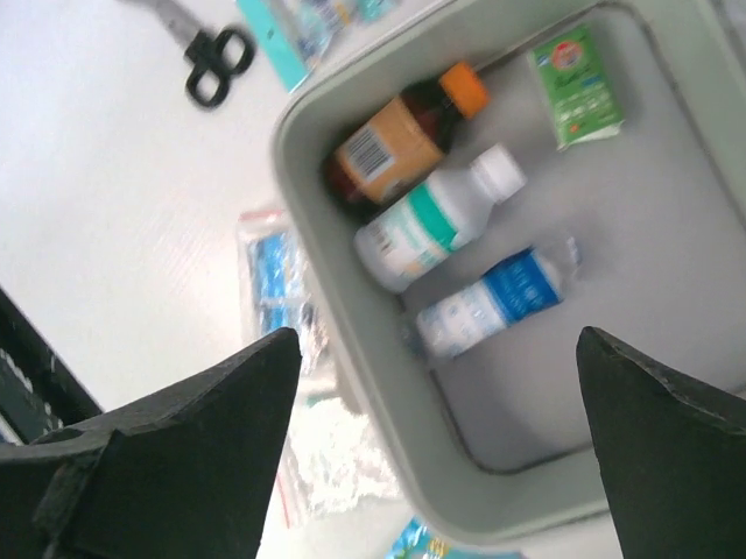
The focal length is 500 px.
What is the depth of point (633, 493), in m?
0.11
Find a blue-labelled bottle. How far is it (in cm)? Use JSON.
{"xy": [493, 301], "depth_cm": 27.9}
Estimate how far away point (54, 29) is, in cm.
40.4
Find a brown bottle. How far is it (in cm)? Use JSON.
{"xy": [394, 147], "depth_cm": 27.9}
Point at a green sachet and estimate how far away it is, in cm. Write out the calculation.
Location: (575, 87)
Opposite edges: (561, 35), (593, 140)
Apparent span = √((593 - 561)² + (140 - 35)²) = 110 px
Physical span ≈ 6.0 cm
Distance from the camera = focal length · physical span / apparent span = 500 · 6.0 / 110 = 27.3 cm
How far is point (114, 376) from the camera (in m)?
0.41
